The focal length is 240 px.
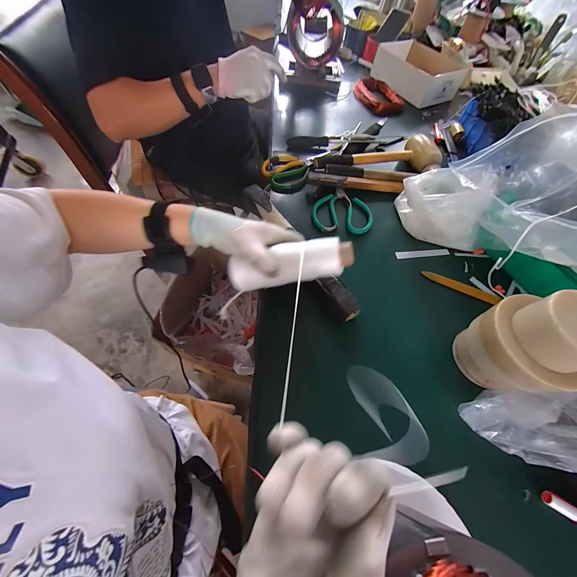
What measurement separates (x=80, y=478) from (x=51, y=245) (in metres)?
0.239

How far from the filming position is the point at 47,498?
0.521ft

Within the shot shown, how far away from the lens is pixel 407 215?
490 mm

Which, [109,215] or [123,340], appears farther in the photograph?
[123,340]

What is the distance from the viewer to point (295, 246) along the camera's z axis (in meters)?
0.336

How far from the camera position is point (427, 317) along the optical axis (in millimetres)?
425

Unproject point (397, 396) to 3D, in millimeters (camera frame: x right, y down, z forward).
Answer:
(126, 125, 283)

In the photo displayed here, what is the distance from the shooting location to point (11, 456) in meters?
0.149

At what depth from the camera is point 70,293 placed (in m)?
1.167

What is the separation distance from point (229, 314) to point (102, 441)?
720 mm

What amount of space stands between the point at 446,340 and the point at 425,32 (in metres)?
1.276

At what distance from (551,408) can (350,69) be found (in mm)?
1129

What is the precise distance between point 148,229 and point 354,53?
1.036 metres

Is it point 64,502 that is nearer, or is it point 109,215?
point 64,502

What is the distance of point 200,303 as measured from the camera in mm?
919

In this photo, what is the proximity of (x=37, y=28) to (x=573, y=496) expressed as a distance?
4.230ft

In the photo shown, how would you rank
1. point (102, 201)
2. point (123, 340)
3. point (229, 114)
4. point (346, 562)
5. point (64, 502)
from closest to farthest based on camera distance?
point (346, 562), point (64, 502), point (102, 201), point (229, 114), point (123, 340)

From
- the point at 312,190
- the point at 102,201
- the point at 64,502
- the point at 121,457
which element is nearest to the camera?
the point at 64,502

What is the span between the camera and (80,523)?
170mm

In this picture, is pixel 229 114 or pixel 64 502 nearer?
pixel 64 502

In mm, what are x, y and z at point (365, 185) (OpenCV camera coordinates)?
(170, -227, 539)

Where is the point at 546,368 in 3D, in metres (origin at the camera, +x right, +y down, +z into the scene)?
(0.285, 0.088, 0.269)

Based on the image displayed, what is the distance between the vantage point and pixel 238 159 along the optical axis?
850 millimetres
